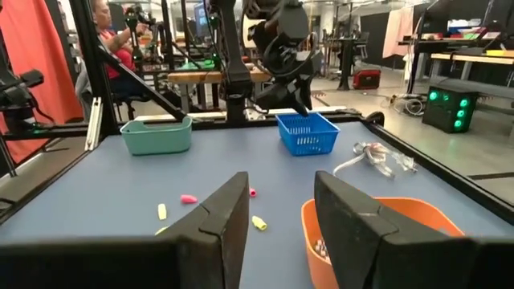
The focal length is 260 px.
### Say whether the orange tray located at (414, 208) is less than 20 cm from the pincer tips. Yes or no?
No.

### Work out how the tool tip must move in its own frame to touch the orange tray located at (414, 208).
Right 17.5 cm, down 12.3 cm, forward 16.7 cm.

